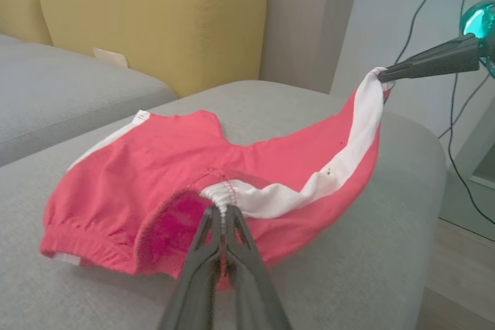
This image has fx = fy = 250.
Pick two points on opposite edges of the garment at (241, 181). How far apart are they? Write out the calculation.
Actual span: about 26.8 cm
Edges: (43, 217), (376, 157)
Apparent span = sqrt((376 - 43)^2 + (217 - 157)^2) = 338 px
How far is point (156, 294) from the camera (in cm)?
18.4
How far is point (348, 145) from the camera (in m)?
0.218
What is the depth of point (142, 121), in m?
0.378
